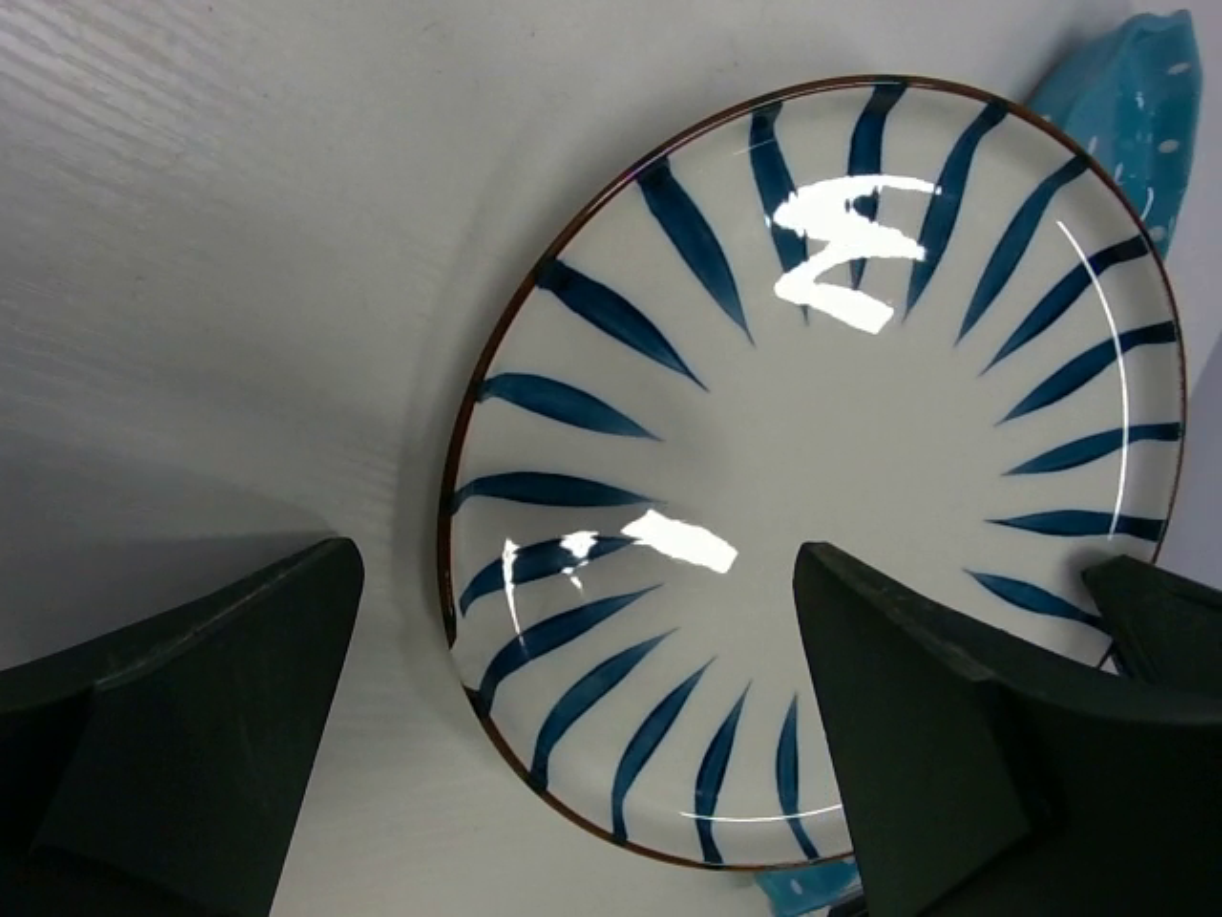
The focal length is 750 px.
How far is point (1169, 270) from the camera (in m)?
0.48
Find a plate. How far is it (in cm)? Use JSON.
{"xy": [863, 316], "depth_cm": 18.6}
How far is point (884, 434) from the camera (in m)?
0.20
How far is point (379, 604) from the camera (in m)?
0.16
